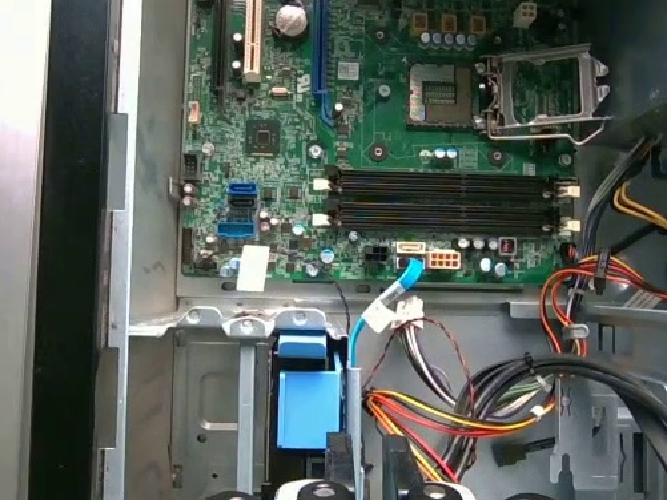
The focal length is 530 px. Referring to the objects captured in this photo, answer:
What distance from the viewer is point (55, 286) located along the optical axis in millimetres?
160

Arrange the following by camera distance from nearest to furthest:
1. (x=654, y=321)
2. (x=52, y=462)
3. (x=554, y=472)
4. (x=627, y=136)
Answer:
1. (x=52, y=462)
2. (x=654, y=321)
3. (x=554, y=472)
4. (x=627, y=136)

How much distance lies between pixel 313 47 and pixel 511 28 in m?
0.13

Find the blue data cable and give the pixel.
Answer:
(373, 314)

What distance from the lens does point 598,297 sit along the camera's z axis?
31.0 centimetres

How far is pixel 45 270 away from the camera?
16.1cm

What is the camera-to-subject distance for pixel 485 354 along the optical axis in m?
0.33

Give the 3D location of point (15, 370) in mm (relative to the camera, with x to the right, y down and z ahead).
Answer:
(-200, 76, 328)

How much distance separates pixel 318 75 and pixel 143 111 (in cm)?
11.4

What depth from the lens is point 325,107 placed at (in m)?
0.32

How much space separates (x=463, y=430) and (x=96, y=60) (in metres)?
0.23

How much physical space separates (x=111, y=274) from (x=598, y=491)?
0.883 ft

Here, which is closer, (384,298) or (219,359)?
(384,298)

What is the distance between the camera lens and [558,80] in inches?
13.06

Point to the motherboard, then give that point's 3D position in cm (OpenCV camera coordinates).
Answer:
[373,103], at (2.5, -9.1, 32.7)

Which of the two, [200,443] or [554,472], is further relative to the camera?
[200,443]

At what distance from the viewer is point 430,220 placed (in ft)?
1.04

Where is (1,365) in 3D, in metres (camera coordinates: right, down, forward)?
(-0.209, 0.073, 0.327)

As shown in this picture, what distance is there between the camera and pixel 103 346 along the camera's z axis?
0.543ft
